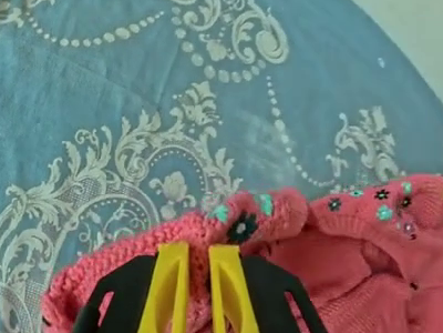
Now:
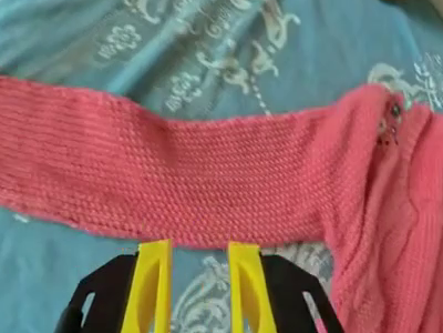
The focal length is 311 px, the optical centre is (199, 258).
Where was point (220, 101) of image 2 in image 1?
out of view
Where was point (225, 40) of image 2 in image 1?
out of view
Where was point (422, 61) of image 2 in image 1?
out of view
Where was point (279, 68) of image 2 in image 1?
out of view
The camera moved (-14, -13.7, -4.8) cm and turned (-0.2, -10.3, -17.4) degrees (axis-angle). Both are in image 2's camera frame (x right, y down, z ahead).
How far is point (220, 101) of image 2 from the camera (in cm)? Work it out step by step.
In image 1: out of view, so can't triangulate
Depth ≈ 37.3 cm
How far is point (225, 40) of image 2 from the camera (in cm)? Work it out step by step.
In image 1: out of view, so can't triangulate
Depth ≈ 36.1 cm
